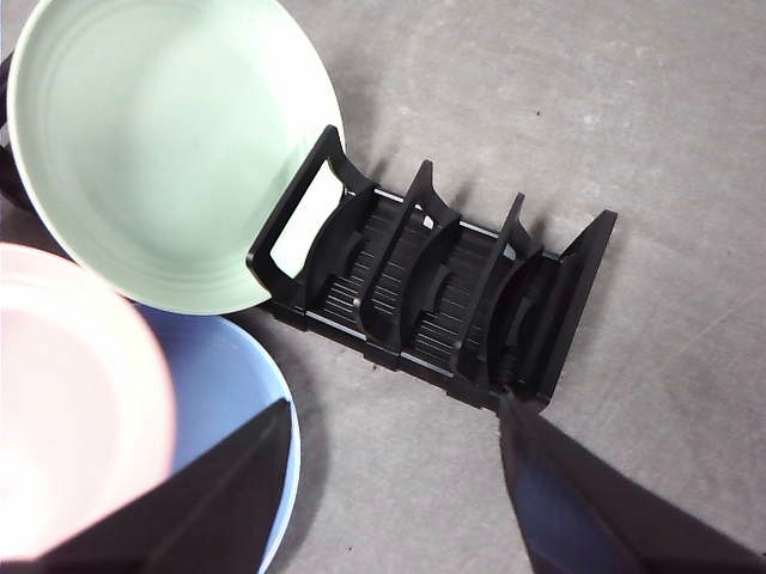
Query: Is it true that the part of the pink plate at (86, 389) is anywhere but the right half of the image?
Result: Yes.
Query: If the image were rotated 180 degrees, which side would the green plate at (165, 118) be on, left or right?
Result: Right.
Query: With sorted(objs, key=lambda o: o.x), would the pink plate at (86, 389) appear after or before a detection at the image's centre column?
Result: Before.
